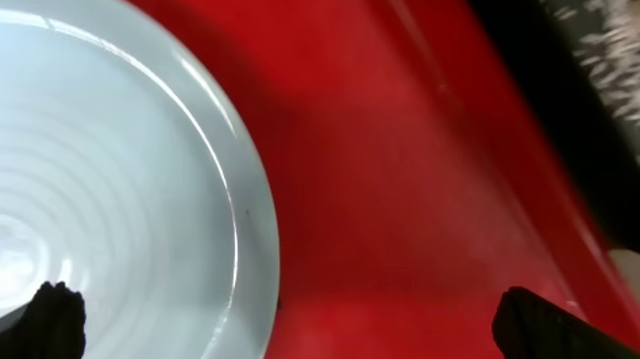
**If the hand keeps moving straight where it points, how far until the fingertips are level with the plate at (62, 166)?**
56mm

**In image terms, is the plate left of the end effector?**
yep

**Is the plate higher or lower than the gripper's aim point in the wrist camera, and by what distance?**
up by 6mm

